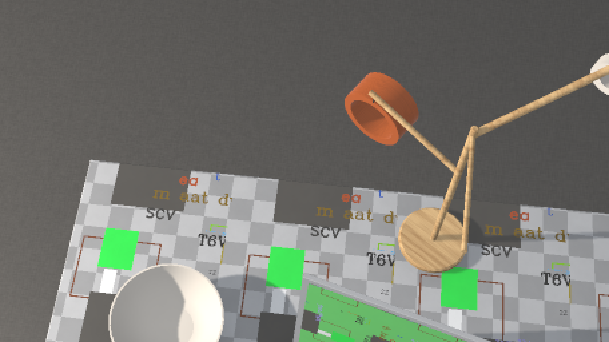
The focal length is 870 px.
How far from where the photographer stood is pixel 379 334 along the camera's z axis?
1220 mm

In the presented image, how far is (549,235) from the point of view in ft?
4.726

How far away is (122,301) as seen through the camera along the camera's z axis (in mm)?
1335

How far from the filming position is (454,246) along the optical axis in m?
1.414

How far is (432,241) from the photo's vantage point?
141.8 centimetres

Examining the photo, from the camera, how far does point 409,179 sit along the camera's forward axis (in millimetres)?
2468
